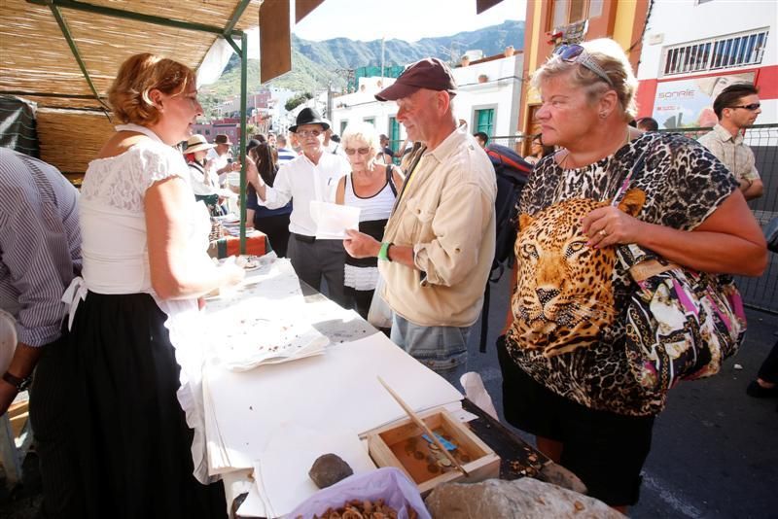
What's the span of the wooden box with coins along its longest direction, in centimetres? Return JSON.
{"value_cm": 22.6}

width of the wooden stick, in centimetres? Return JSON.
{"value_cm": 1.2}

the depth at the wooden box with coins, in centimetres? Return JSON.
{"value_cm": 85.3}

